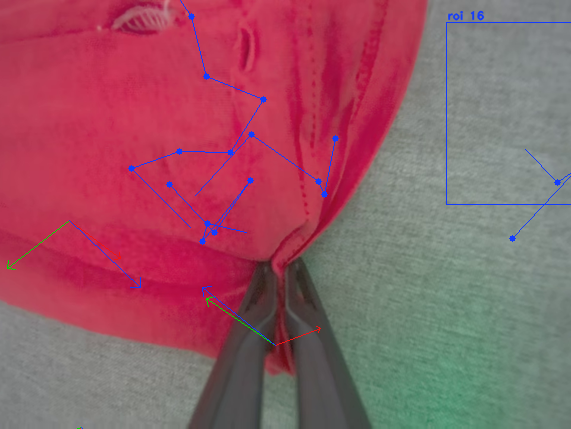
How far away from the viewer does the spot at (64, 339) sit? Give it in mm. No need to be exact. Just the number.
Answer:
111
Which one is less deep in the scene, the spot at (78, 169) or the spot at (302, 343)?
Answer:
spot at (302, 343)
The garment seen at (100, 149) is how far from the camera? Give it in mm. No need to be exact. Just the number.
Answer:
95
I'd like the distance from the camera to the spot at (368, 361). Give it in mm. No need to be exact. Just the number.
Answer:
91
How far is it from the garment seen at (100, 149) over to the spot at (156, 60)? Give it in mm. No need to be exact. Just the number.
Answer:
35
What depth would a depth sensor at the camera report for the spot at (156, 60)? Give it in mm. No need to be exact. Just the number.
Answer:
90
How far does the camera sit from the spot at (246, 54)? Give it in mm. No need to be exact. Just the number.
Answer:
85
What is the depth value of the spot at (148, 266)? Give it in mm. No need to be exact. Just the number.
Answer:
97
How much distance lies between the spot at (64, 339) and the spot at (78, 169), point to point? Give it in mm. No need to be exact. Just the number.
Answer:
70
